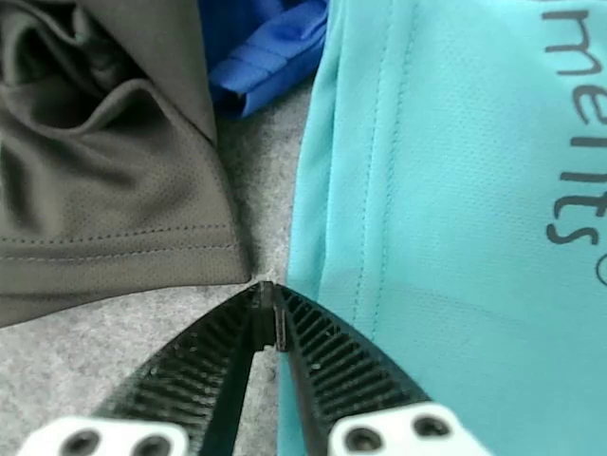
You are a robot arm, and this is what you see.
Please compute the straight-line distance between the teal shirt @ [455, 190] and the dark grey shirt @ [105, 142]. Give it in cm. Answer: around 9.8 centimeters
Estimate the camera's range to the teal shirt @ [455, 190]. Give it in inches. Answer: around 4.5 inches
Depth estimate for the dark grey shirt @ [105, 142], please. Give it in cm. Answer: around 12.4 centimeters
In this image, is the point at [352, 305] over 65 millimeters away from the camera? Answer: yes
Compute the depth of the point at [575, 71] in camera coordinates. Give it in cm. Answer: around 10.7 centimeters
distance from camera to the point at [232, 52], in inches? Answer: around 4.5 inches
